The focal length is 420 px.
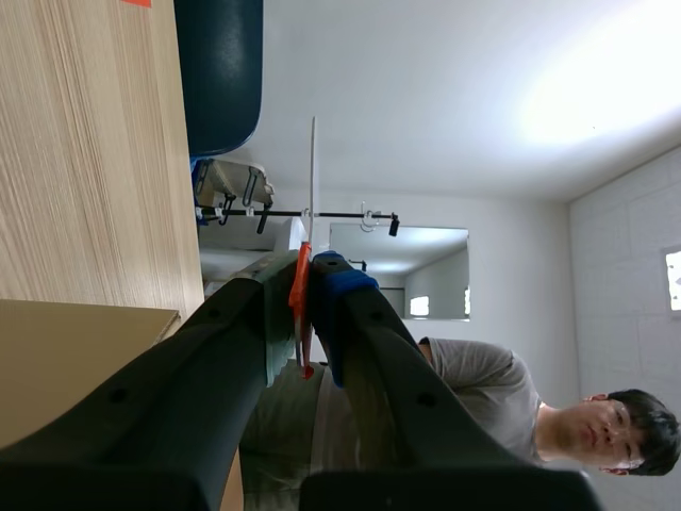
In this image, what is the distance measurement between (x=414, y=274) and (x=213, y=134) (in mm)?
2377

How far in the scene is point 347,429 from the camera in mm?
1066

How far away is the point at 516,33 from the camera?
1206mm

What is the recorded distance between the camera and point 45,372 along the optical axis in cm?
15.2

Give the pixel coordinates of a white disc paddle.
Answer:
(314,181)

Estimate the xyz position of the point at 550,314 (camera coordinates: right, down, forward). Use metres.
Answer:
(1.202, 0.363, 2.447)

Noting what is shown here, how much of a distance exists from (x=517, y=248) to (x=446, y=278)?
0.467m

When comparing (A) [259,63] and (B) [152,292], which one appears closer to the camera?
(B) [152,292]

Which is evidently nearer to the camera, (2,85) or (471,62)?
(2,85)

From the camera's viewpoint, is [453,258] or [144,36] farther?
[453,258]

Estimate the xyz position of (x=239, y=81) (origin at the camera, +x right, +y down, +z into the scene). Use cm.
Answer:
(-14.0, -22.4, 54.0)

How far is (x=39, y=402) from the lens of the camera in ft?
0.454

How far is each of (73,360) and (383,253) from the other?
2.631 m

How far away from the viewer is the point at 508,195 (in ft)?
8.109

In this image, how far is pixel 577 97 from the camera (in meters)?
1.494

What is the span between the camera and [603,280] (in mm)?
2218

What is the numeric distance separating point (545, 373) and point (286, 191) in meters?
1.858

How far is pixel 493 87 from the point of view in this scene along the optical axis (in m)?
1.469
